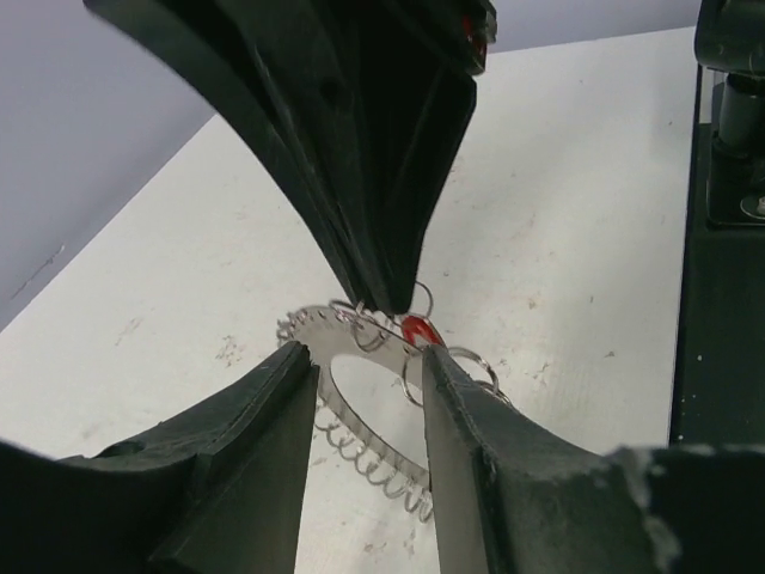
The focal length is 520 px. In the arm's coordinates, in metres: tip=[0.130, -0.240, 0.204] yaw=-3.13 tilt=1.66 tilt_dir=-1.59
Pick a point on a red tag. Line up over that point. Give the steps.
Red tag: at (418, 329)
Spot straight below the gripper: (478, 566)
Gap right in the picture ~ 0.011 m, ignoring height (the point only appears left of the landing spot because of the viewpoint)
Gap up in the picture ~ 0.025 m
Picture right, in the arm's axes = (cos(yaw), sin(yaw)) = (cos(-3.13), sin(-3.13)) = (-1.000, -0.012)
Picture up, in the arm's axes = (-sin(yaw), cos(yaw)) = (0.012, -1.000)
Move = gap right * picture right + gap up * picture up = 0.011 * (-1.000, -0.012) + 0.025 * (0.012, -1.000) = (-0.011, -0.025) m
Goal = tip + move = (0.130, -0.240) + (-0.011, -0.025) = (0.119, -0.265) m
Distance to move = sqrt((-0.011)**2 + (-0.025)**2) = 0.027 m
Lined up already (within 0.02 m)? 0.027 >= 0.02, so no
